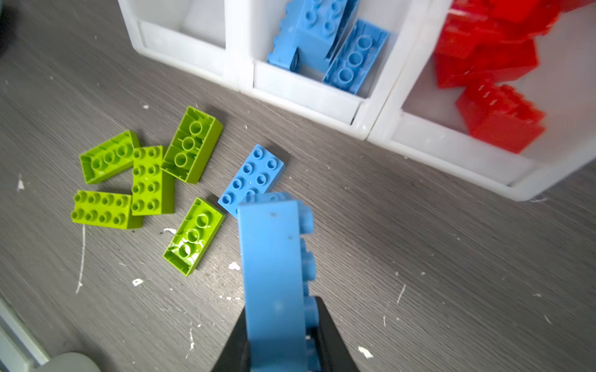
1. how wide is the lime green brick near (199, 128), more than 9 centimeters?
Nope
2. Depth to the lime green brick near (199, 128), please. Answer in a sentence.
From the lens, the lime green brick near (199, 128) is about 21 centimeters away.
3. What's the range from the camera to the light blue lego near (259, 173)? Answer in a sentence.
The z-distance from the camera to the light blue lego near (259, 173) is 19 centimeters.
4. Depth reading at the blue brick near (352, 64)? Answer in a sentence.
Measured from the camera, the blue brick near (352, 64) is 18 centimeters away.
